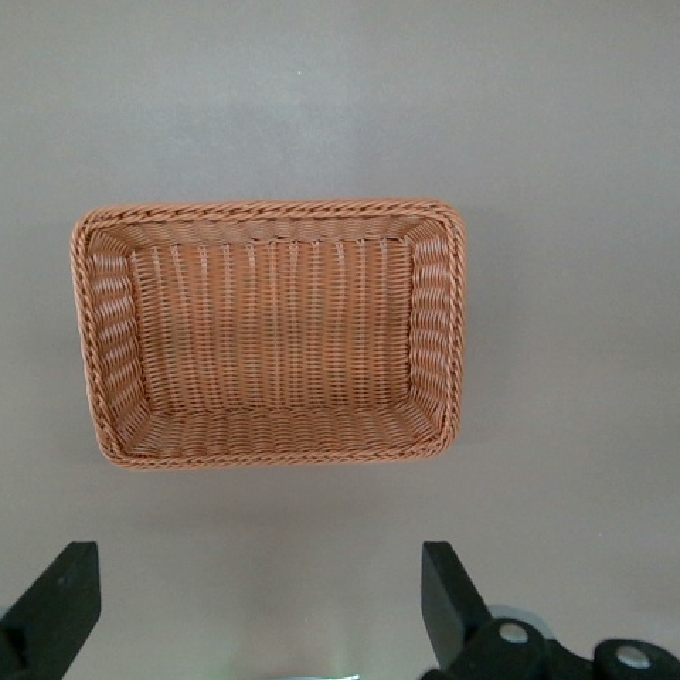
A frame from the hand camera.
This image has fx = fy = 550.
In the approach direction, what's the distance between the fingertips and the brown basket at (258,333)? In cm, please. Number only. 39.0
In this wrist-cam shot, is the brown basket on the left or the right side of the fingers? left
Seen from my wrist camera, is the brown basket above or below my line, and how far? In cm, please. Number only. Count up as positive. 4.1
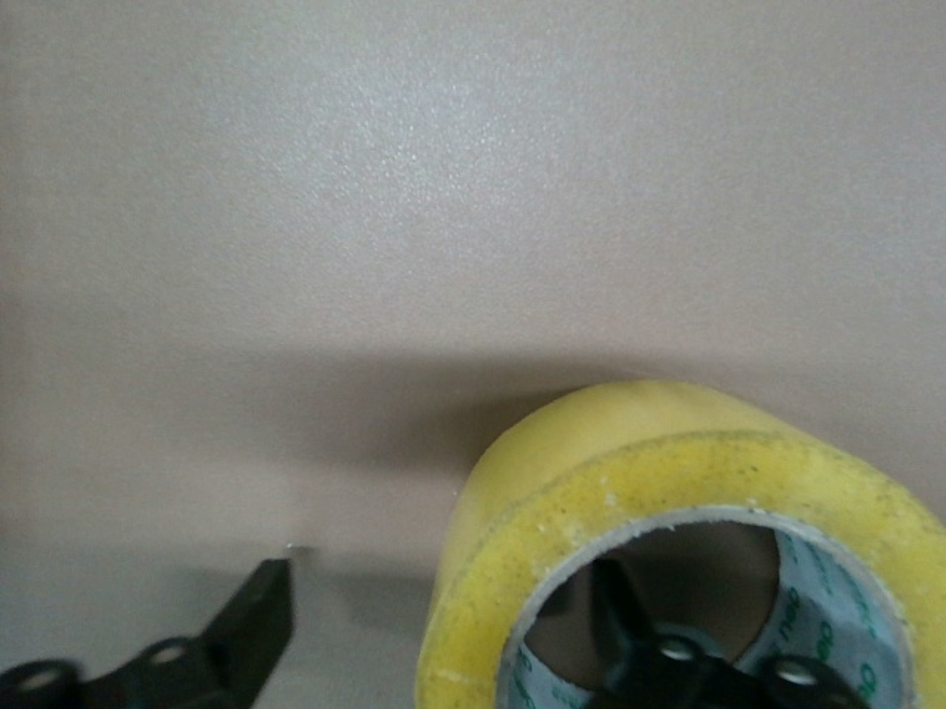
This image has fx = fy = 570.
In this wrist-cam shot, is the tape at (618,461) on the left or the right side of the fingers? right
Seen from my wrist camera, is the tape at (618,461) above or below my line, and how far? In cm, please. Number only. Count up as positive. 5.1
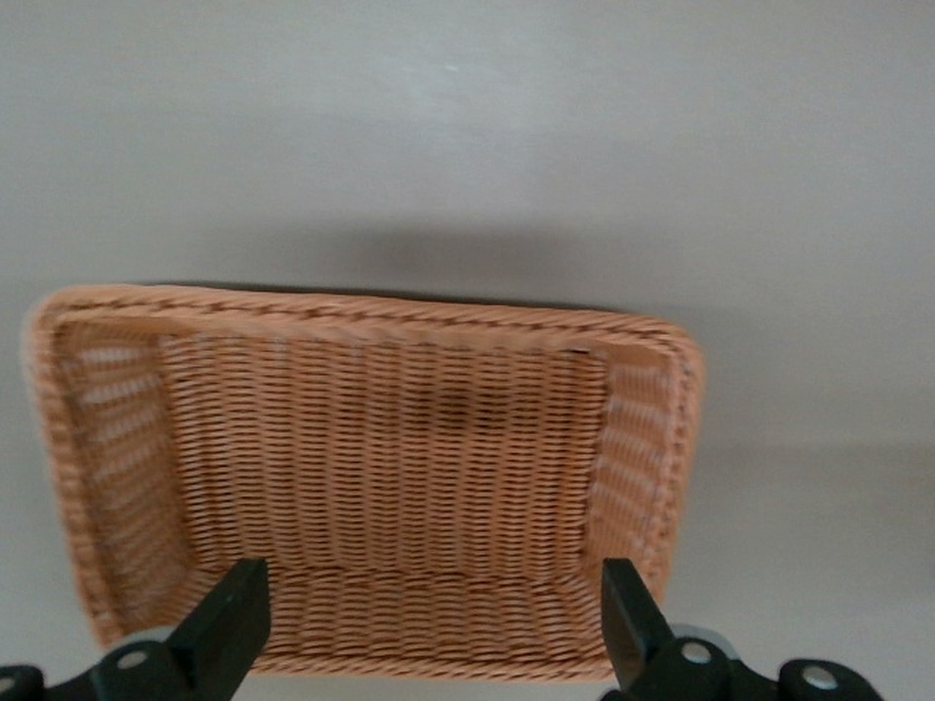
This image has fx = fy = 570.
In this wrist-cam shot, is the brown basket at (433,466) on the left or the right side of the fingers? left
